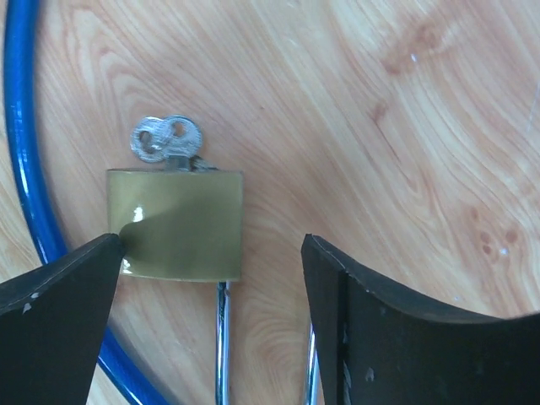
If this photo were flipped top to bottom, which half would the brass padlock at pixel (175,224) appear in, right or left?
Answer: Left
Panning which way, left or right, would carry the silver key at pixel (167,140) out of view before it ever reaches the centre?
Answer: Right
